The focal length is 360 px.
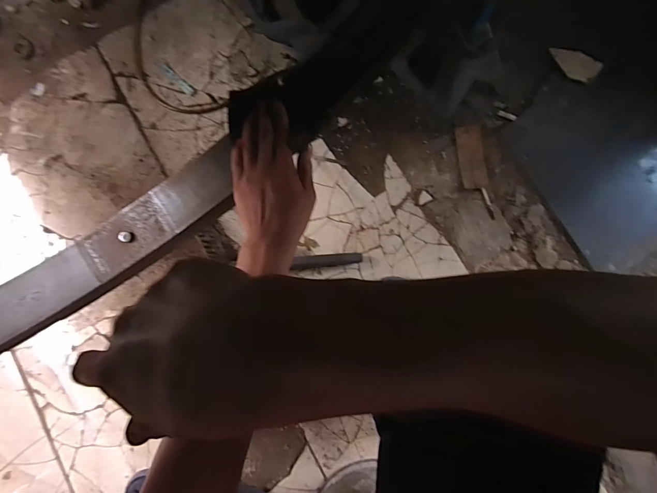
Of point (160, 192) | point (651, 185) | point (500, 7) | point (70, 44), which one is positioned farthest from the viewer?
point (500, 7)

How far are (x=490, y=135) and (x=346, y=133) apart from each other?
0.271m

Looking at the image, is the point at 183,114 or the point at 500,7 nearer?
the point at 183,114

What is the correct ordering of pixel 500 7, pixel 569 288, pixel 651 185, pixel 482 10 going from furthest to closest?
pixel 500 7 > pixel 651 185 > pixel 482 10 > pixel 569 288

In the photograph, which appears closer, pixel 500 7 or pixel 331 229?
pixel 331 229

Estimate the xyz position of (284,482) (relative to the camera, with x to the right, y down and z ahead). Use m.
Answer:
(-0.075, 0.402, 0.610)

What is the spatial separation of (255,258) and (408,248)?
0.374m

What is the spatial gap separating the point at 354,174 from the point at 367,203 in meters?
0.063

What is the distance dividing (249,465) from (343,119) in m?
0.655

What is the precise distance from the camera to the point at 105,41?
710 millimetres

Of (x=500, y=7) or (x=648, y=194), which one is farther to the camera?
(x=500, y=7)

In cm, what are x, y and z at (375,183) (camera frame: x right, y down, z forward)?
(9.1, -12.1, 68.5)

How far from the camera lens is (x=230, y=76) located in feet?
2.286

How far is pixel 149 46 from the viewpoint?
0.700 m

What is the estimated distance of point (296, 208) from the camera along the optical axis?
375mm

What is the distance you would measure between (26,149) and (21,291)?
45.1 centimetres

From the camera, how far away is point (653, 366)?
0.194m

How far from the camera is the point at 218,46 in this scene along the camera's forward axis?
2.267ft

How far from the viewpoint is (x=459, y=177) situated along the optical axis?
0.667 metres

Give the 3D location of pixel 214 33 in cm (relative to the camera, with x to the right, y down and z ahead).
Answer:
(-22.0, -41.1, 69.3)

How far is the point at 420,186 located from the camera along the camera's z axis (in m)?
0.677

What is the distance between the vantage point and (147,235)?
1.405ft

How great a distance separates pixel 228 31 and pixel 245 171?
0.466m
